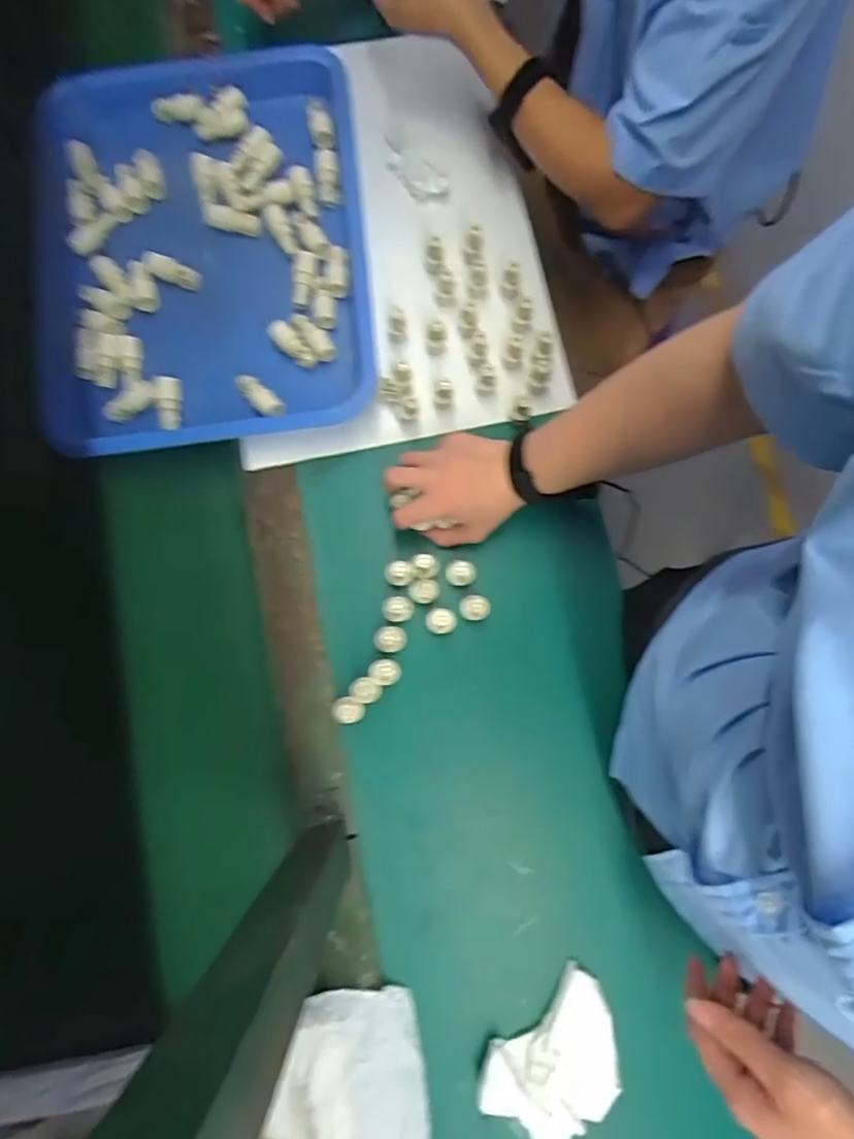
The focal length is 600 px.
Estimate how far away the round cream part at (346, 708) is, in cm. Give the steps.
Edge pixels: (331, 709), (366, 709)
Actual size ≈ 3.3 cm
Size in pixels = 366 - 331 = 35 px
Distance from the camera = focal length · actual size / size in pixels = 600 · 3.3 / 35 = 56.6 cm
